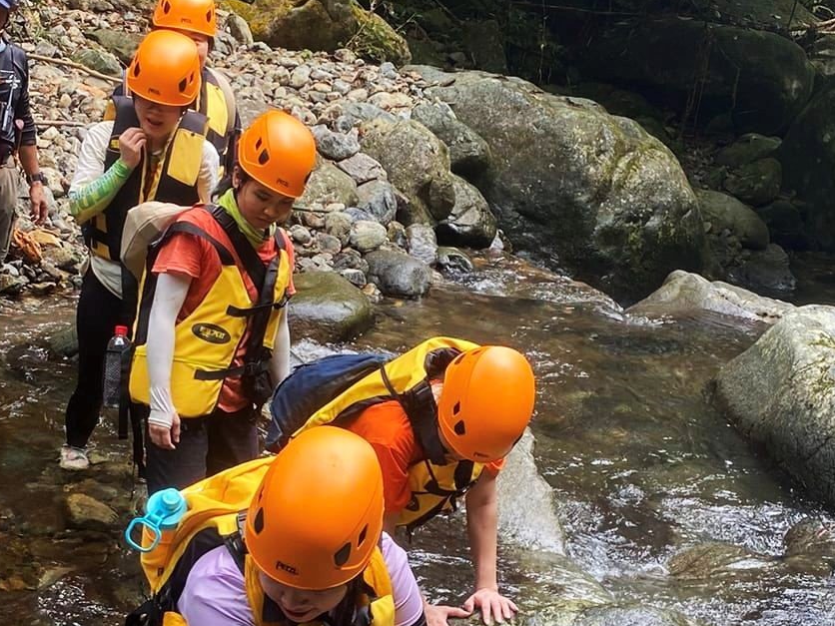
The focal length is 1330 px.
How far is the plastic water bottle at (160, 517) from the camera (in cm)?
327.1
